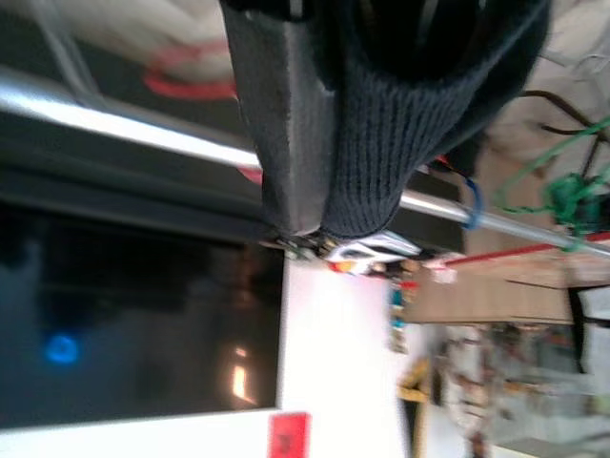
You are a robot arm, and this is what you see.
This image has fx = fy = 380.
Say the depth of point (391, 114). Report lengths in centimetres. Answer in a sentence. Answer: Relative to the camera, point (391, 114) sits at a depth of 7.9 cm.
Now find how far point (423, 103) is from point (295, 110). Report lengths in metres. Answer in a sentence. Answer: distance from point (295, 110) to point (423, 103) is roughly 0.026 m
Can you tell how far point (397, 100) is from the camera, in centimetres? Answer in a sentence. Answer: Point (397, 100) sits 7.5 cm from the camera.
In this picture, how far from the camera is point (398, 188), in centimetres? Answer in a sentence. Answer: In camera coordinates, point (398, 188) has a depth of 8.1 cm.
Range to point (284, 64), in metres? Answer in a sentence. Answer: Measured from the camera, point (284, 64) is 0.073 m away.
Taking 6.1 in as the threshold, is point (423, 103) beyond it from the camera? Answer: Nope.
